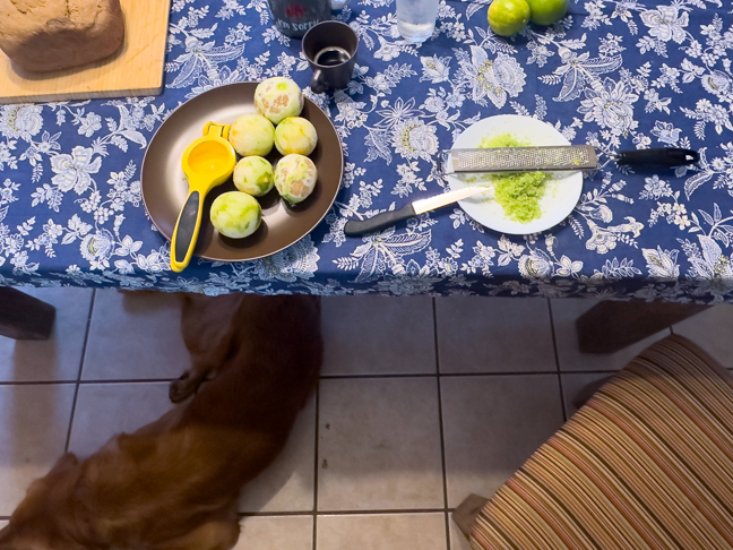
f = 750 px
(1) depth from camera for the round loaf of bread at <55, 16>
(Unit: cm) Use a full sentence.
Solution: The round loaf of bread at <55, 16> is at a depth of 95 cm.
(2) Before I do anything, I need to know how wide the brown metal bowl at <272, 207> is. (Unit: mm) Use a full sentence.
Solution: In reality, the brown metal bowl at <272, 207> is 240 mm wide.
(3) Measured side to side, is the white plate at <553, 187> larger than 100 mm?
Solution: Yes
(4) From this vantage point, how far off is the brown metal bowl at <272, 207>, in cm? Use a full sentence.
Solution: The distance between the lens and the brown metal bowl at <272, 207> is 92 cm.
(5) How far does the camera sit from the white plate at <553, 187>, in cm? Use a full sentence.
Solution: From where the picture was taken, the white plate at <553, 187> is about 90 cm away.
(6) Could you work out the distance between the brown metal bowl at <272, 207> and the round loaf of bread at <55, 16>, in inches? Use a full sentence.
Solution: The 3D distance between the brown metal bowl at <272, 207> and the round loaf of bread at <55, 16> comes to 15 in.
